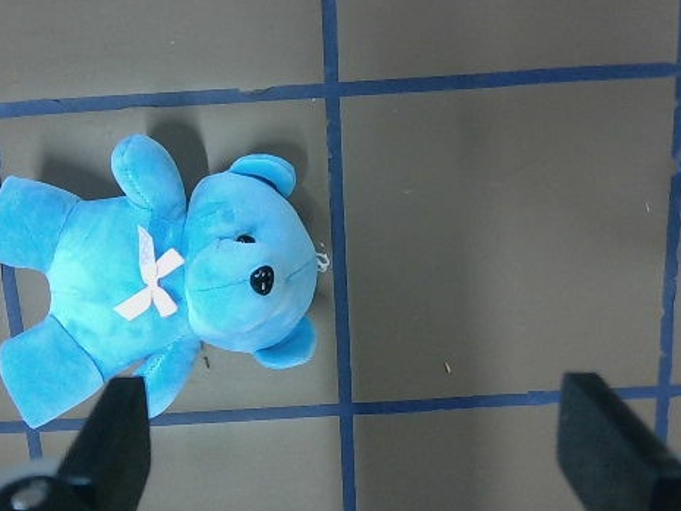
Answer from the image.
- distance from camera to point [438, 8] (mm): 455
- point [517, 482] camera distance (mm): 520
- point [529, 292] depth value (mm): 495
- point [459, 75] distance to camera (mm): 464
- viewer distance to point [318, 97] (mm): 460
